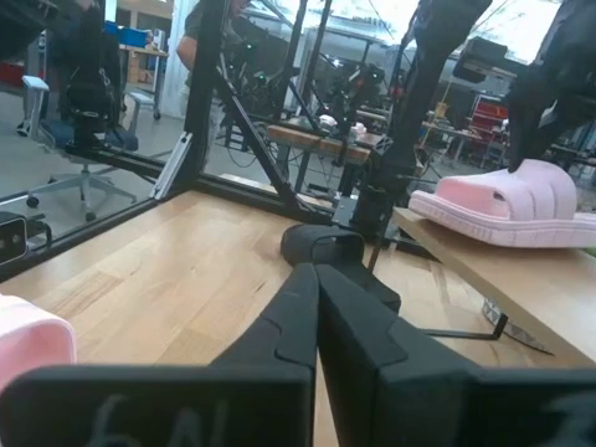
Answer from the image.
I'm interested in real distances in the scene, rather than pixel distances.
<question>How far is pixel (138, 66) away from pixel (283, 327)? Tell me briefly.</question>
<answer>Around 483 centimeters, point to point.</answer>
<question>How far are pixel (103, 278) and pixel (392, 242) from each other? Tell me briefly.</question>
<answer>49 centimeters</answer>
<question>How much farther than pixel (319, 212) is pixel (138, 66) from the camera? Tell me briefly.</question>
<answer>It's 350 centimeters farther away.</answer>
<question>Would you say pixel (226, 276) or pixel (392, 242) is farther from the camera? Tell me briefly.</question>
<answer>That's pixel (392, 242).</answer>
